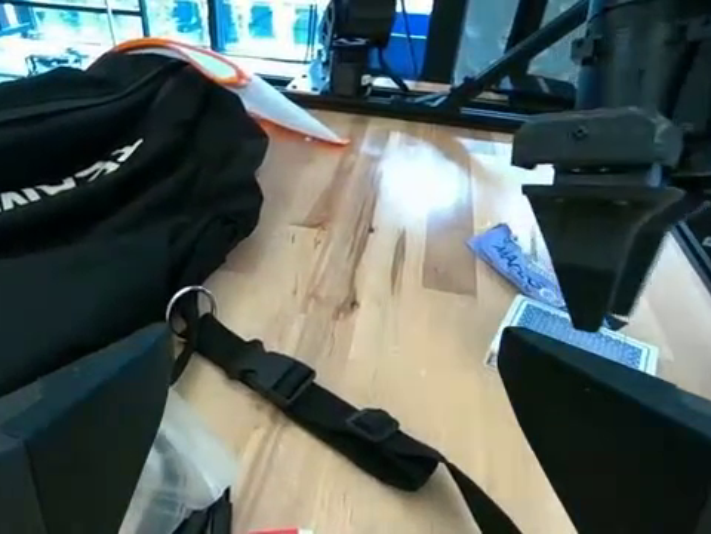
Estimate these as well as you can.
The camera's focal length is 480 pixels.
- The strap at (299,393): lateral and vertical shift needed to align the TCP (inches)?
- left by 0.2 inches / down by 4.3 inches
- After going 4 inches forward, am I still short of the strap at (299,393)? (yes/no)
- yes
